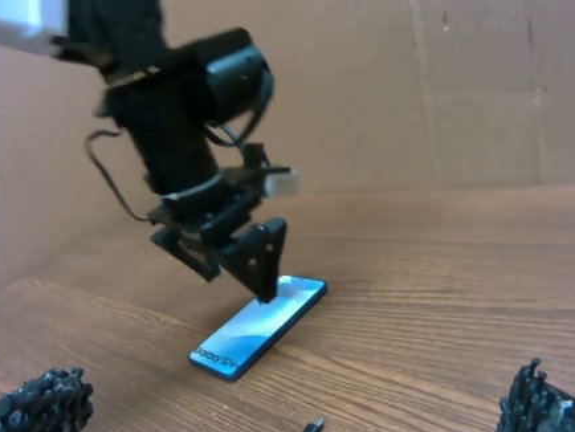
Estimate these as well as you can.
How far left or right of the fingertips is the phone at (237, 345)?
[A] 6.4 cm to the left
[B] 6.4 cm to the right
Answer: A
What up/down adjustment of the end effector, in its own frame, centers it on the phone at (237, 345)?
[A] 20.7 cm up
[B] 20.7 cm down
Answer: B
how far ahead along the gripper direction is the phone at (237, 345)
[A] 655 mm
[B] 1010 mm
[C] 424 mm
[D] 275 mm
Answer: D
